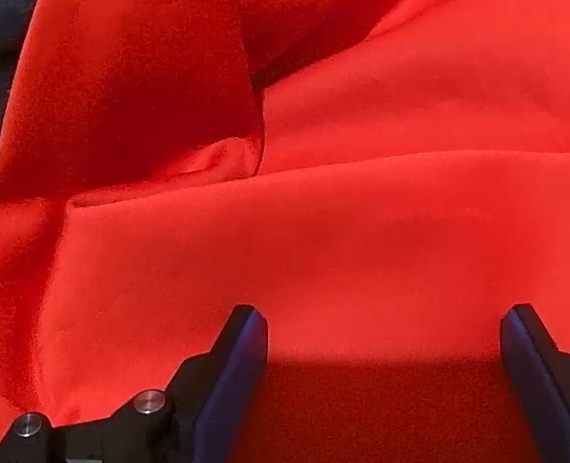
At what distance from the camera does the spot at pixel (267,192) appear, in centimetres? approximately 12 cm
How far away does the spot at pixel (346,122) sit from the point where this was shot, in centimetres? approximately 15 cm
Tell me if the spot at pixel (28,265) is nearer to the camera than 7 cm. no
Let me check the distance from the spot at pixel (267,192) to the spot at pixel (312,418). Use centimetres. approximately 6 cm
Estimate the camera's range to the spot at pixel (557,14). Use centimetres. approximately 14 cm
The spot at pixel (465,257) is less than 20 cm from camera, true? yes
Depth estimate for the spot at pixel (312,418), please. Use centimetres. approximately 11 cm
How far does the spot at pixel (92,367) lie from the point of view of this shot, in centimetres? approximately 12 cm
